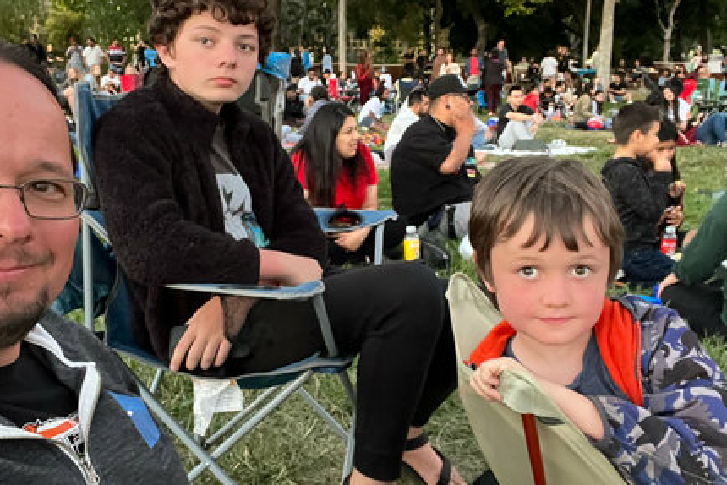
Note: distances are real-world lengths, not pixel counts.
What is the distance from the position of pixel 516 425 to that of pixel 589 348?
385 millimetres

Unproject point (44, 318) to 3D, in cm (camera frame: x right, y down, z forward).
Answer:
(-63, 15, 146)

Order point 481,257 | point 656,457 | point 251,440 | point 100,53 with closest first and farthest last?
point 656,457 < point 481,257 < point 251,440 < point 100,53

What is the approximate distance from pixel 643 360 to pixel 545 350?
212mm

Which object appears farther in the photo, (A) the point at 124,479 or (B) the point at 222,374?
(B) the point at 222,374

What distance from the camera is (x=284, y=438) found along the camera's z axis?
2.95 meters

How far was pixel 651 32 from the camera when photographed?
114 ft

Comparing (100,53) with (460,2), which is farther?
(460,2)

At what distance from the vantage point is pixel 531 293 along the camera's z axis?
5.34ft

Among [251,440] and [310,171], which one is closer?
[251,440]

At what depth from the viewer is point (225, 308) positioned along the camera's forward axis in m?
2.00

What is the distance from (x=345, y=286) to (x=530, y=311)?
1.92ft

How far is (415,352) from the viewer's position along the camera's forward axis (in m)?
1.99

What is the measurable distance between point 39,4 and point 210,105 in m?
39.4

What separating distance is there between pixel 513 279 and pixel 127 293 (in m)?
1.30

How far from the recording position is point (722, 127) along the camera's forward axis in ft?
36.2

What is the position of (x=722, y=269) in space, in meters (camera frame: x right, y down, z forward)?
(1.87, 0.14, 3.93)

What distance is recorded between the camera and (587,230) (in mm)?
1595

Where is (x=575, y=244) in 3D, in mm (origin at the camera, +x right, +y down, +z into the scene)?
(449, 3, 1587)

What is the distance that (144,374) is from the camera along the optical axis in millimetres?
3483

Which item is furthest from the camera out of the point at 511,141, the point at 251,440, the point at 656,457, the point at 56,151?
the point at 511,141

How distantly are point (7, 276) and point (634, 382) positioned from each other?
4.24 feet

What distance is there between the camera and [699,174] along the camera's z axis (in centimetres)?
846
